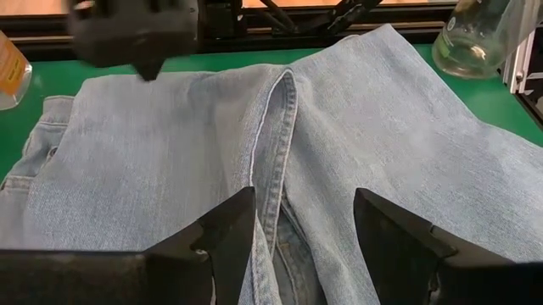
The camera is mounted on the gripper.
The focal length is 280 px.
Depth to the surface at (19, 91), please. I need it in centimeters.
30.2 cm

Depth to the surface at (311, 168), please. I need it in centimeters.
26.0 cm

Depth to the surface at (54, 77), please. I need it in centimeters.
32.3 cm

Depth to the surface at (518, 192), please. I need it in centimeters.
25.3 cm

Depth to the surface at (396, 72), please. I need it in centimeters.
33.1 cm

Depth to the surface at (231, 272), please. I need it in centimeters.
7.0 cm

